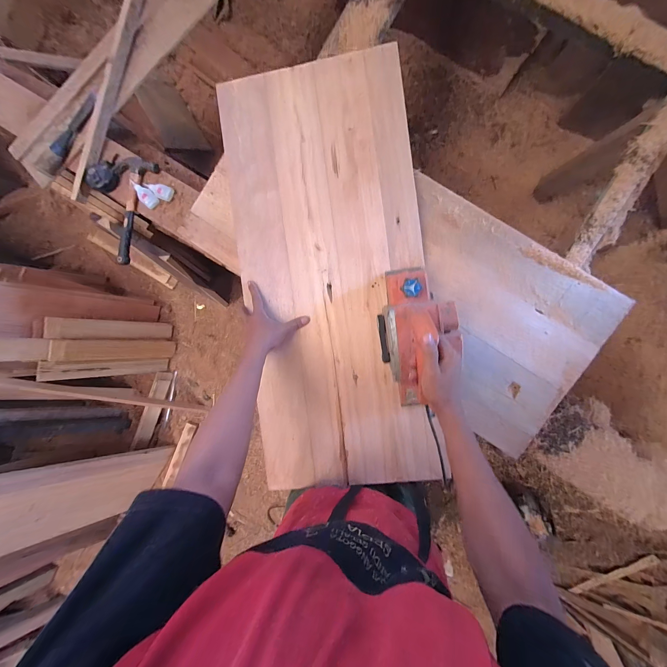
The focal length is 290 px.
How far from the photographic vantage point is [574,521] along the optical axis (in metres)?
1.354

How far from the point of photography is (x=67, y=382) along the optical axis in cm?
130.4

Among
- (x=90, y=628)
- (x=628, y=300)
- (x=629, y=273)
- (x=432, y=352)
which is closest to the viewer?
(x=90, y=628)

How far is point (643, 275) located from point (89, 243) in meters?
2.462

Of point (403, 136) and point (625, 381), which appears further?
point (625, 381)

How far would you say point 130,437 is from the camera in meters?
1.655

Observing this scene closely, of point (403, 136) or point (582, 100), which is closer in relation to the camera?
point (403, 136)

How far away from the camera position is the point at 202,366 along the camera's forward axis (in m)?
1.554

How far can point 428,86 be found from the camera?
4.074 feet

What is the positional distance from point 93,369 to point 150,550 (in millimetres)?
1370

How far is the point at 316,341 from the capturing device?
0.627m

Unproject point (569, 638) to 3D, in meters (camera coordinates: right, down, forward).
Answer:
(0.229, 0.296, 0.279)

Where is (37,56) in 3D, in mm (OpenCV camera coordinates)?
(-1215, -1136, 1178)

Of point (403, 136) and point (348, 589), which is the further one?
point (403, 136)

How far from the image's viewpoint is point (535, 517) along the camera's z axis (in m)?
1.176

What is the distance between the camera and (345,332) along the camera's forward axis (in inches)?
24.57

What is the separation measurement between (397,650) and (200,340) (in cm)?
153.1

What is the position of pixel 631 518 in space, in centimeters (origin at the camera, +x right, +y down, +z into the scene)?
(68.9, 42.8, 66.2)

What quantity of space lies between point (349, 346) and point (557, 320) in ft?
1.443

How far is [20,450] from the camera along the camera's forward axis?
4.421 ft

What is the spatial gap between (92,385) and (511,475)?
6.925 ft

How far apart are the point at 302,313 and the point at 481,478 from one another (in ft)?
1.428

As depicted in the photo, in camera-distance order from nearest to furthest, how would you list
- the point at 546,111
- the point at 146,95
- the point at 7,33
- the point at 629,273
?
the point at 629,273 → the point at 546,111 → the point at 146,95 → the point at 7,33
